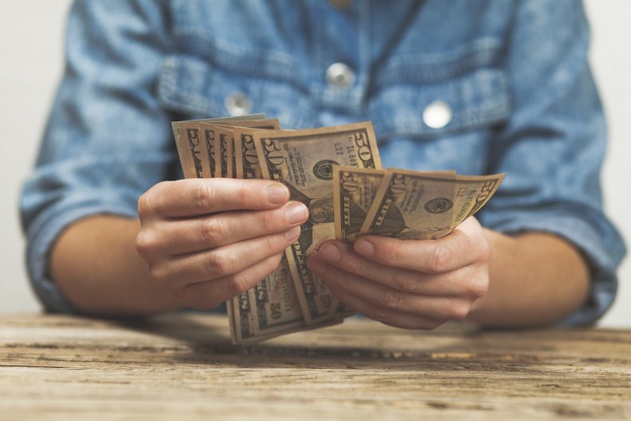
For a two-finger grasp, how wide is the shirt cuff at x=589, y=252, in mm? about 88 mm
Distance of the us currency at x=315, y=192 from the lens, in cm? about 56.8 cm
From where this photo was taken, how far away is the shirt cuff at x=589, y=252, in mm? about 762 mm
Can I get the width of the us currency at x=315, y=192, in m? about 0.067 m
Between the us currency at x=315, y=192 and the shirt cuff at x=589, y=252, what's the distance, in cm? about 29.2 cm
